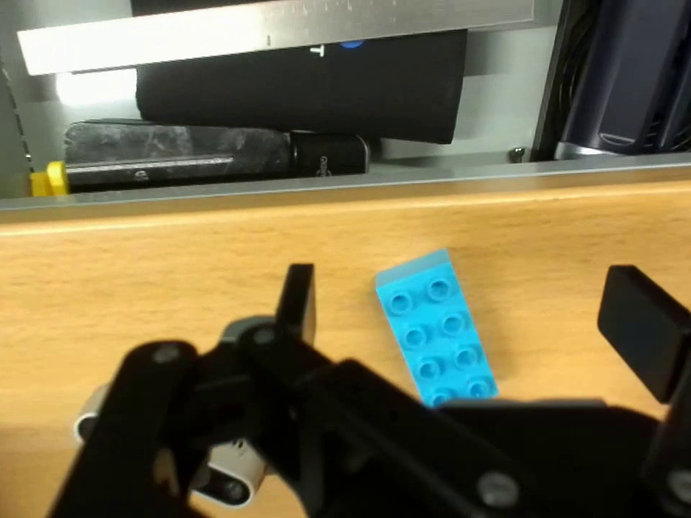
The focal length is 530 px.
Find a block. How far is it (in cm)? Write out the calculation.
Pixel: (434, 330)
Edge pixels: (399, 348), (473, 320)
Span in pixels = √((473 - 399)² + (348 - 320)²) = 79 px
Real span ≈ 3.2 cm
Depth = focal length × real span / span in pixels = 530 × 3.2 / 79 = 21.5 cm
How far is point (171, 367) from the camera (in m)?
0.101
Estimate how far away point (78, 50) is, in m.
0.318
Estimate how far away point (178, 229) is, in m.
0.227
